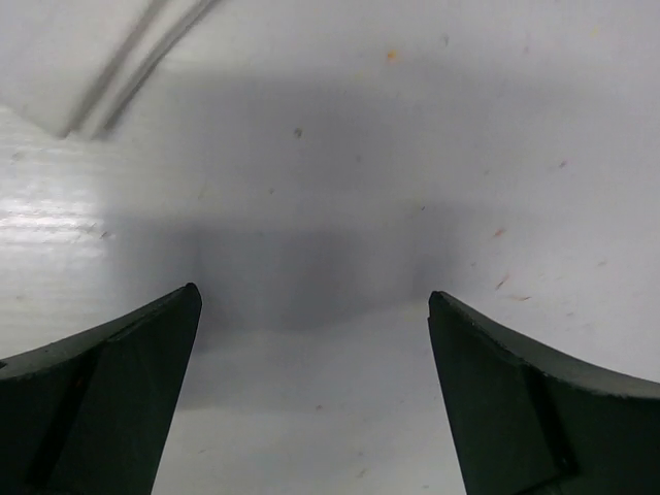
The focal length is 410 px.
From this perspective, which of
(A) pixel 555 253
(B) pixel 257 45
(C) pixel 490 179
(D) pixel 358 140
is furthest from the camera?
(A) pixel 555 253

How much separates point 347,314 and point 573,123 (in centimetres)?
13.0

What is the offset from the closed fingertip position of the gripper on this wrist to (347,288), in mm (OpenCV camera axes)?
(14, -1, 23)

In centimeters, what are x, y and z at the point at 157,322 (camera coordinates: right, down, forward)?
(-4.9, 2.0, 11.4)

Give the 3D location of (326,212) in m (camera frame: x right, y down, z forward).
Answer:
(-0.001, -0.014, 0.157)

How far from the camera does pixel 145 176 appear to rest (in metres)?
0.14

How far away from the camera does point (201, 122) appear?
5.25 inches

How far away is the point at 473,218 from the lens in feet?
0.58

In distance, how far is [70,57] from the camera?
0.385 ft

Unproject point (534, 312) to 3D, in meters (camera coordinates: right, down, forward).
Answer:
(0.108, 0.033, 0.210)

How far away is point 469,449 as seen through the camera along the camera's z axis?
0.341 feet

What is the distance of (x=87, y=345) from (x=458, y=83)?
149 millimetres

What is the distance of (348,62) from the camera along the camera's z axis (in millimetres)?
140

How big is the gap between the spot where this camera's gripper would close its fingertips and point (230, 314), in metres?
0.04

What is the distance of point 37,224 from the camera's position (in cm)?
13.1

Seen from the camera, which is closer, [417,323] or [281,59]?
[281,59]

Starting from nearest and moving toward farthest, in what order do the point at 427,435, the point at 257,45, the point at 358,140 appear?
1. the point at 257,45
2. the point at 358,140
3. the point at 427,435

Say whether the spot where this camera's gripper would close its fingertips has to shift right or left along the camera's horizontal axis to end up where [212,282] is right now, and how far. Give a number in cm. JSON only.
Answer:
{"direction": "left", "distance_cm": 3.8}

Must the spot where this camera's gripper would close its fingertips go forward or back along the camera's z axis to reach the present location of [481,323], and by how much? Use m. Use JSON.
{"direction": "back", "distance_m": 0.042}

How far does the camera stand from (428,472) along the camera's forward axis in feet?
0.76

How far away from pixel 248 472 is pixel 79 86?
178mm

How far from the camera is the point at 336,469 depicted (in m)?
0.21

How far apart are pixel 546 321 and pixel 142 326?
199 mm

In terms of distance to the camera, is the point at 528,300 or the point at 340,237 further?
the point at 528,300

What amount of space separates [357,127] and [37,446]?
0.420 ft

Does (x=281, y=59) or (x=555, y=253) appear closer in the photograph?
(x=281, y=59)

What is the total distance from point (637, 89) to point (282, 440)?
229 mm
